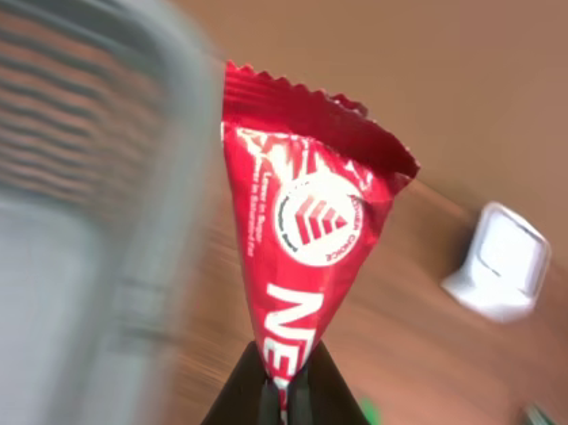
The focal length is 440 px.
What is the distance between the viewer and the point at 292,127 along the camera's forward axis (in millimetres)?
78

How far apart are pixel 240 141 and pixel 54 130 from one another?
0.471 meters

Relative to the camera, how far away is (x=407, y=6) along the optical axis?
46.1cm

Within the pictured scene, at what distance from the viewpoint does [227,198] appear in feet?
1.735

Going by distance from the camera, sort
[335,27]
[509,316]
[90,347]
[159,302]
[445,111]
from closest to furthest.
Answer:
1. [90,347]
2. [159,302]
3. [335,27]
4. [445,111]
5. [509,316]

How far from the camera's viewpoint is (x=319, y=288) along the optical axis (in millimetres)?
77

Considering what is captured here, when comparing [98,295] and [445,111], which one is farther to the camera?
[445,111]

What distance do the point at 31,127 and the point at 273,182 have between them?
0.478m

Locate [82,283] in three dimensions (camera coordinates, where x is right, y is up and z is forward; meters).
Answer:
(-0.197, -0.069, 0.430)

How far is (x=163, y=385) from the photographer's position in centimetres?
42.6

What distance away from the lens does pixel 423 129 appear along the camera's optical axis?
0.598 m

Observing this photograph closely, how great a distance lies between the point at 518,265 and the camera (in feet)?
1.912

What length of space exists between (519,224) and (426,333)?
197mm

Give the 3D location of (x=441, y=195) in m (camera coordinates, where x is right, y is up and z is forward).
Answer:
(0.243, 0.026, 0.675)

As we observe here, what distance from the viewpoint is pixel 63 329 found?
0.409 metres

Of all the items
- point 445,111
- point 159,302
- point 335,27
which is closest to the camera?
point 159,302

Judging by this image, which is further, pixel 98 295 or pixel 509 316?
pixel 509 316

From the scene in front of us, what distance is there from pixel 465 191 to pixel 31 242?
0.581 metres

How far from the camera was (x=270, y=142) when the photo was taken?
0.077 meters

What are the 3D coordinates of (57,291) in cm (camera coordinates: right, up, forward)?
(-21.5, -7.5, 41.8)

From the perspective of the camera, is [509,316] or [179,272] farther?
[509,316]

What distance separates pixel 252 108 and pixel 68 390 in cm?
40.8

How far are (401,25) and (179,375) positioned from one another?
17.27 inches
